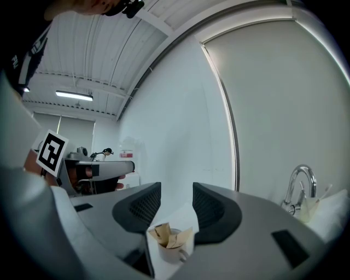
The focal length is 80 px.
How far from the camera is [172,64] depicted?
0.842 meters

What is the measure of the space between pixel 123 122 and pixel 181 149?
8.432 feet

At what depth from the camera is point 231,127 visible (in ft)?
1.477

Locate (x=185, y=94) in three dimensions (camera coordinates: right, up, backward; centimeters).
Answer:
(8.0, 36.8, -61.8)

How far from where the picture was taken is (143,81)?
61.98 inches

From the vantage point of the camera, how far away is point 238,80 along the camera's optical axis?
0.470 meters

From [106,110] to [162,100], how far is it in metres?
3.291

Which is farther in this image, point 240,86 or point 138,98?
point 138,98

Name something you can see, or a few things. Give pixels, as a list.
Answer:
- cup (170,252)

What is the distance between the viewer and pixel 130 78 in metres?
1.560

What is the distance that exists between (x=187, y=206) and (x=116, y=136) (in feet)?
12.274

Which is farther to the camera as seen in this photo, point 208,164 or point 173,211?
point 173,211

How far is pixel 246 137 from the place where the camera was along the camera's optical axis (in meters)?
0.424

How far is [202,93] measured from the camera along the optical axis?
1.667 feet

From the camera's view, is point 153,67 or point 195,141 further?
point 153,67

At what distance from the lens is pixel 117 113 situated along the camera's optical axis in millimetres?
2925

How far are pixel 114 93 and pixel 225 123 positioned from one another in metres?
2.586

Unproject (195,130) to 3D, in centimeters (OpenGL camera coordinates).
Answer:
(12.6, 5.9, -51.9)
